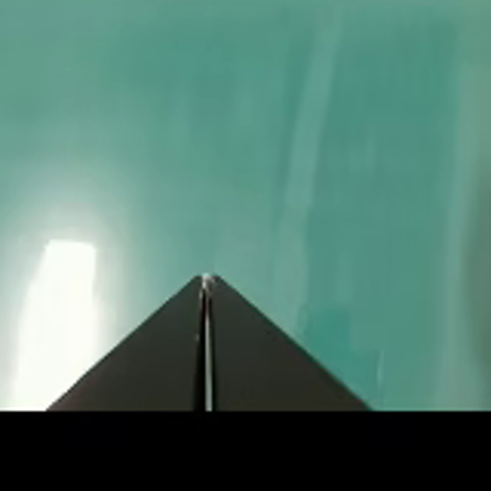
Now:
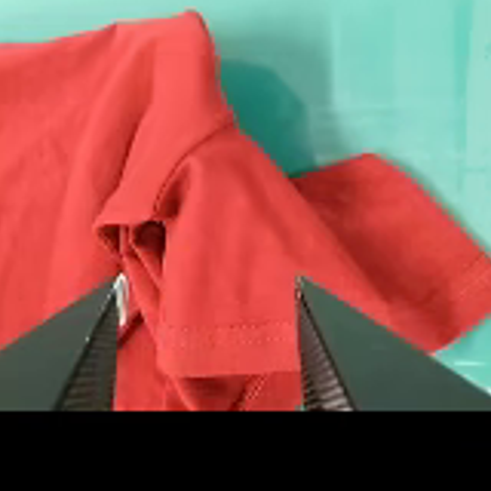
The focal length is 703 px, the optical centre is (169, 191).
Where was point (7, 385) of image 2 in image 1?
on the gripper
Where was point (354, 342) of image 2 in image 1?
on the gripper
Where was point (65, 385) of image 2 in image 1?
on the gripper
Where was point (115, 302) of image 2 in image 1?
on the gripper
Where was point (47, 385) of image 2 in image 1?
on the gripper
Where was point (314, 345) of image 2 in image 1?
on the gripper
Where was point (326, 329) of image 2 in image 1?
on the gripper
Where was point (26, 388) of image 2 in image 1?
on the gripper
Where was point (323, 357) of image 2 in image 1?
on the gripper
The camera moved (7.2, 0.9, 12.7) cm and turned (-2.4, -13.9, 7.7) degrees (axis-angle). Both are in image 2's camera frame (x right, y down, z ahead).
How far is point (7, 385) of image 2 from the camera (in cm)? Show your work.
In image 1: it moves with the camera, so can't triangulate
Estimated depth ~ 11.2 cm
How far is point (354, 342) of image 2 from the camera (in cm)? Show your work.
In image 1: it moves with the camera, so can't triangulate
Estimated depth ~ 12.9 cm
